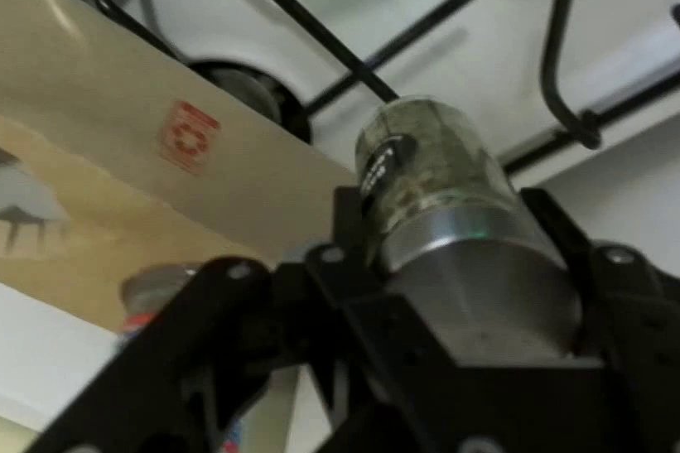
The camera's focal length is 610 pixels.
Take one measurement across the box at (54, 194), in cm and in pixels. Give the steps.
True size ~ 12.8 cm
Edge pixels: (0, 282), (148, 45)
Size in pixels = sqrt((148 - 0)**2 + (282 - 45)**2) = 279 px
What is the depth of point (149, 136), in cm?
24.0
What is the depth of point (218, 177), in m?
0.25
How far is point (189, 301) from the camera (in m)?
0.11
